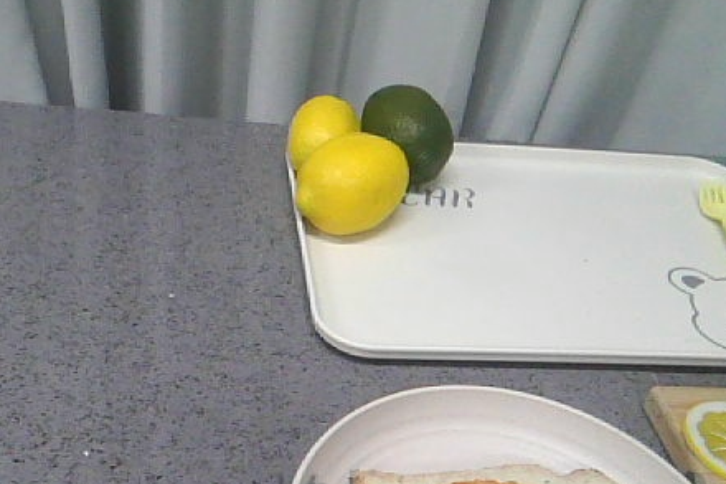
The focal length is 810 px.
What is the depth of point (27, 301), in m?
0.469
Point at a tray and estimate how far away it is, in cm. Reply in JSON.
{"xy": [543, 253], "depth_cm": 57.0}
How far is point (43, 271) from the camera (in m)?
0.493
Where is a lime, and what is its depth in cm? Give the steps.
Location: (400, 113)
Edges: (377, 91), (444, 165)
Apparent size = √((444 - 377)² + (165 - 91)²) = 100 px
Actual size ≈ 7.4 cm
Distance = focal length × actual size / apparent size = 810 × 7.4 / 100 = 59.9 cm
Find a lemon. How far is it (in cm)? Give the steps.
Location: (352, 182)
Edges: (312, 223), (391, 143)
Apparent size = √((391 - 312)² + (223 - 143)²) = 112 px
Actual size ≈ 7.3 cm
Distance = focal length × actual size / apparent size = 810 × 7.3 / 112 = 52.8 cm
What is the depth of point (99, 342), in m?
0.448
